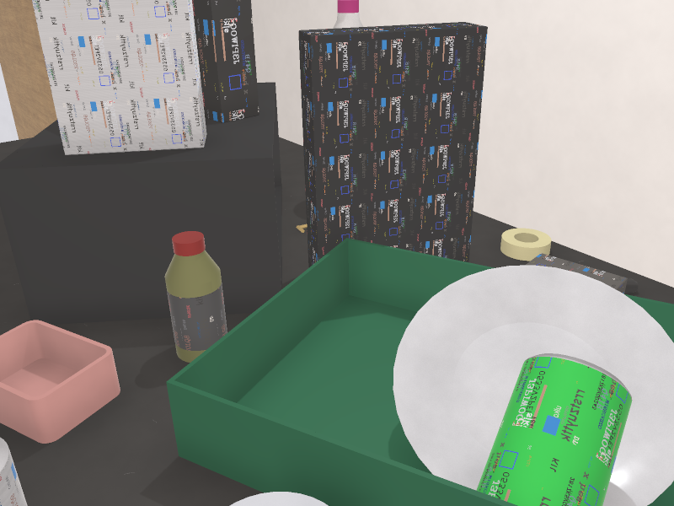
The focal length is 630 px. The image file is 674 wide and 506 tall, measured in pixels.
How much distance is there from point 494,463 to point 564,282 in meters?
0.211

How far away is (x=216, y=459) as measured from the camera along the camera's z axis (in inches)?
19.30

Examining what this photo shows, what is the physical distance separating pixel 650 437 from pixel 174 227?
48.1 cm

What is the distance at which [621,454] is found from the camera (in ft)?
1.526

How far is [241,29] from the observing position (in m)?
0.755

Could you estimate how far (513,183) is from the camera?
1.105 m

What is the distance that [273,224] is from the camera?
673 mm

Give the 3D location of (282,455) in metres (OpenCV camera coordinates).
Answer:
(-0.039, 0.145, 0.449)

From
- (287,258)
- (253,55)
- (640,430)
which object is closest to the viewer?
(640,430)

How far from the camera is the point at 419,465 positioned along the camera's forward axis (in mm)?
495

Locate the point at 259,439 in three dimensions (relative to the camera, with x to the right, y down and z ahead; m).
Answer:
(-0.056, 0.135, 0.454)

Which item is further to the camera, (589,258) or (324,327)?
(589,258)

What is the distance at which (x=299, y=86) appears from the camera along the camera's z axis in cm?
156.8

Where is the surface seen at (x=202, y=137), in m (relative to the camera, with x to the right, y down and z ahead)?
(-0.145, -0.124, 0.675)

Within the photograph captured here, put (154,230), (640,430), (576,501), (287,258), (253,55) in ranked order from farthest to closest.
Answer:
(287,258) > (253,55) > (154,230) > (640,430) > (576,501)

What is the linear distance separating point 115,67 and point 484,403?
1.571 feet

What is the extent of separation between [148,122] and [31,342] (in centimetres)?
25.4

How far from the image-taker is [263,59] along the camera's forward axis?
1.672 m

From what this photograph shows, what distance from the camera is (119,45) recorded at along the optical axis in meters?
0.625

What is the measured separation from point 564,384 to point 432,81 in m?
0.396

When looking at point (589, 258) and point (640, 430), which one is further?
point (589, 258)

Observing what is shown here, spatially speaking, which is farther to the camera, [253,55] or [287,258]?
[287,258]

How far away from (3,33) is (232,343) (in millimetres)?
2377
